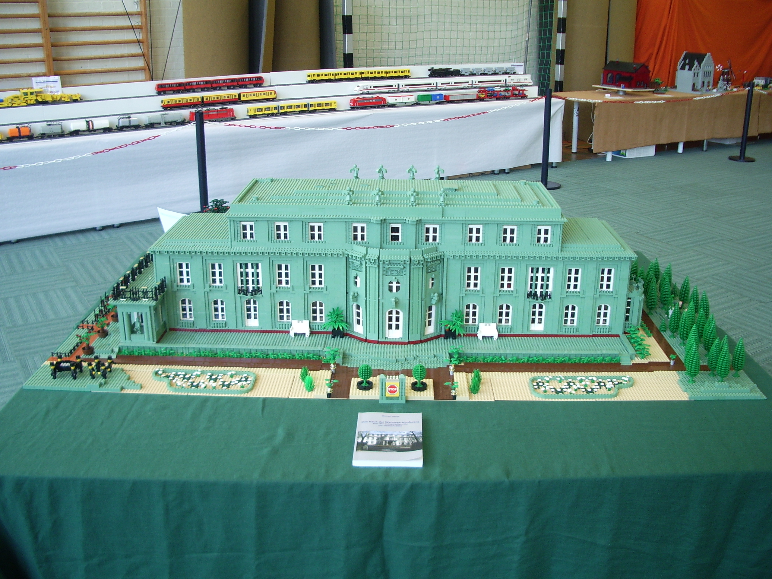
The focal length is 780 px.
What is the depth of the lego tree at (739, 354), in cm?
199.4
